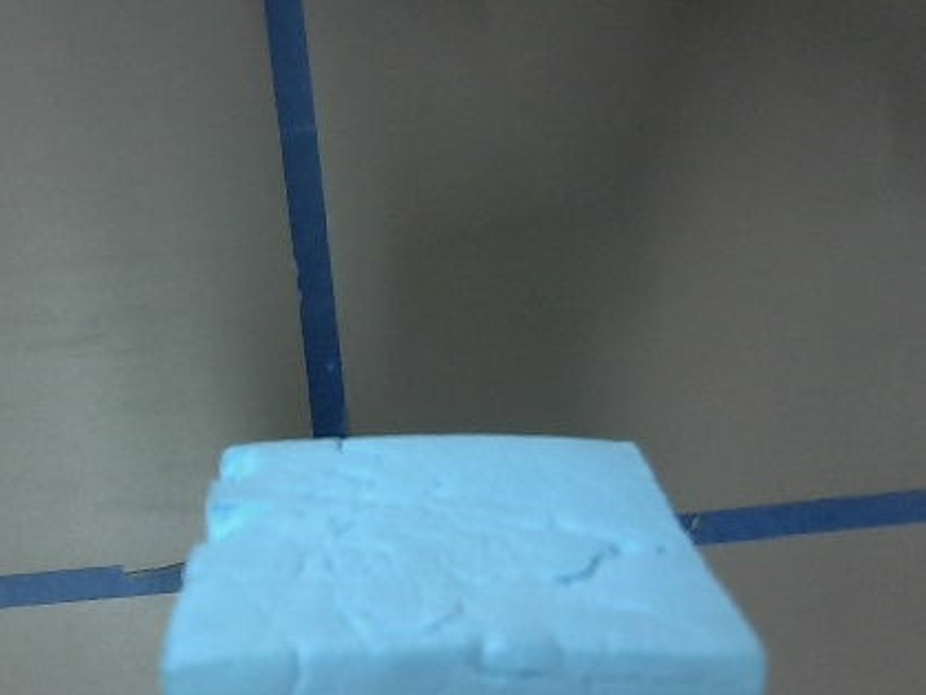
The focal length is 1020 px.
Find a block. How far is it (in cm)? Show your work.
Location: (464, 669)
Edges: (164, 666), (763, 666)
Size in the image = 763 - 164 = 599 px
Real size ≈ 6.2 cm
Distance from the camera = focal length * real size / size in the image = 1020 * 6.2 / 599 = 10.6 cm
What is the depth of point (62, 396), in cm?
28.4
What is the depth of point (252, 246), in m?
0.27
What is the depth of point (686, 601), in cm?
11.4
